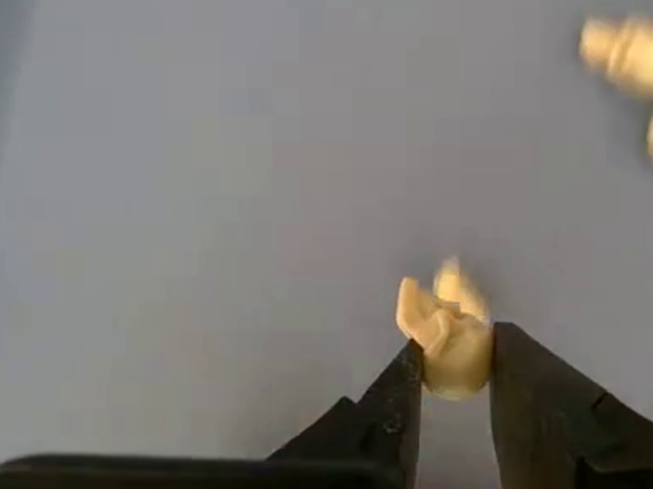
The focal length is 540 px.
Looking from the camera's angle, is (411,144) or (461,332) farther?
(411,144)

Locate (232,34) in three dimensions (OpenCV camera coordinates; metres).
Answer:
(-0.027, -0.061, 0.163)

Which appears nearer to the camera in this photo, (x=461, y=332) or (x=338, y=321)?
(x=461, y=332)

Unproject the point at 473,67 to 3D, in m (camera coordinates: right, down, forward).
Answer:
(0.041, -0.050, 0.150)

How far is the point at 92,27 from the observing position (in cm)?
17.2

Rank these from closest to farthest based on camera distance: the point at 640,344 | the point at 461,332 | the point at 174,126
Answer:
the point at 461,332
the point at 640,344
the point at 174,126

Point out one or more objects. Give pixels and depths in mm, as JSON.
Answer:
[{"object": "cream-white skull trinket", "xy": [441, 329], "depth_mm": 96}]

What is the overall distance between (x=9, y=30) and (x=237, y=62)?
0.07 m

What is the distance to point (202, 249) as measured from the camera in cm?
17.2

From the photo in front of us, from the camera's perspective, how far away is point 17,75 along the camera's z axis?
7.04 inches

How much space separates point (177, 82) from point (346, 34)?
53 mm

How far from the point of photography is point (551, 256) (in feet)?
0.49

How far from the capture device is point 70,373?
18.6cm

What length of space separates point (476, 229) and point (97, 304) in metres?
0.12

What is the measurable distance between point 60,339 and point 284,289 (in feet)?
0.26

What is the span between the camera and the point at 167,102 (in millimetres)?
169

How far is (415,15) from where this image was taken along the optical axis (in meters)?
0.15

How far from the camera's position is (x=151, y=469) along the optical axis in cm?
3.6
